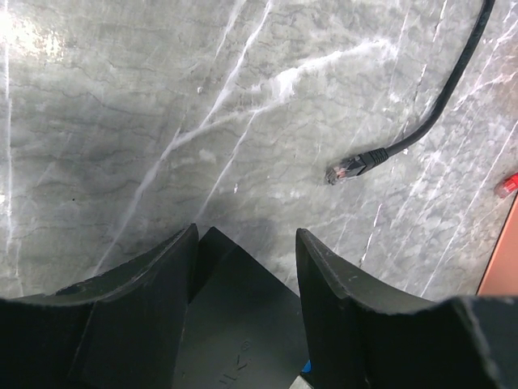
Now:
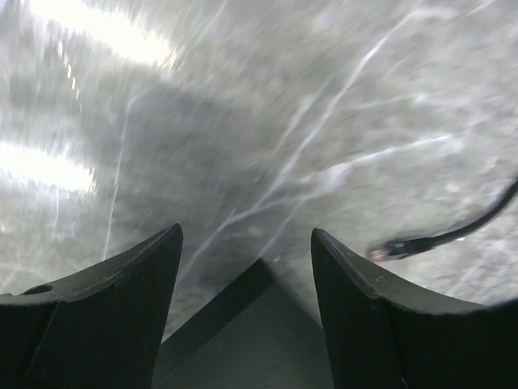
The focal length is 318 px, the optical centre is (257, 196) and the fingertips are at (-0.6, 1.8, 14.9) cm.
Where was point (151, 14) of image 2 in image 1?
out of view
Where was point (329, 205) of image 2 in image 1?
[282, 120]
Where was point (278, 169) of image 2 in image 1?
[224, 75]
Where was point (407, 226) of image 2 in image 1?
[359, 141]
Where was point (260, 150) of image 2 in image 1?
[199, 50]
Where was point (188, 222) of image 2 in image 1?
[123, 148]
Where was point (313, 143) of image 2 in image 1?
[258, 44]
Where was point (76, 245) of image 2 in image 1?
out of view
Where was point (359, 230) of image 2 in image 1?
[316, 147]
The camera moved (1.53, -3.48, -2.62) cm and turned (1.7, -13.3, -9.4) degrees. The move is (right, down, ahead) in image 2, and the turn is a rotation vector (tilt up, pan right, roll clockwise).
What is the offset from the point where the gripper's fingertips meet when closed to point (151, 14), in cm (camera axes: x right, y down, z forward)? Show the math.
In image 1: out of view, so can't triangulate
Estimated depth ≈ 13.1 cm
Right of the camera = (x − centre x) × depth ÷ focal length = (151 − 257) × 13.1 ÷ 318 = -4.4 cm
Down from the camera = (y − centre y) × depth ÷ focal length = (14 − 196) × 13.1 ÷ 318 = -7.5 cm
Offset = (right, down, depth) − fingertips = (-4.4, -7.5, 13.1) − (-0.6, 1.8, 14.9) = (-3.8, -9.3, -1.8) cm
Would the fingertips close on that exact spot? no
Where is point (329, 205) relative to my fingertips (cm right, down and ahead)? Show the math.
In image 1: (282, 120)
Lens distortion: small
Corrected for the turn = (282, 120) rotated by (-1.7, 13.3, 9.4) degrees = (370, 138)
Disparity in y = 138 − 205 = -67 px
Pixels from centre = 138 − 196 = -58 px
Depth = (focal length × move down − pixels from centre × move ahead) ÷ disparity = (318 × (-3.48) − (-58) × (-2.62)) ÷ (-67) = (-1106.64 − 151.96) ÷ (-67) = -1258.6 ÷ (-67) = 18.8 cm
Right of the camera = (x − centre x) × depth ÷ focal length = (329 − 257) × 18.8 ÷ 318 = 4.3 cm
Down from the camera = (y − centre y) × depth ÷ focal length = (205 − 196) × 18.8 ÷ 318 = 0.5 cm
Offset = (right, down, depth) − fingertips = (4.3, 0.5, 18.8) − (-0.6, 1.8, 14.9) = (4.9, -1.3, 3.9) cm
Would the fingertips close on that exact spot? no
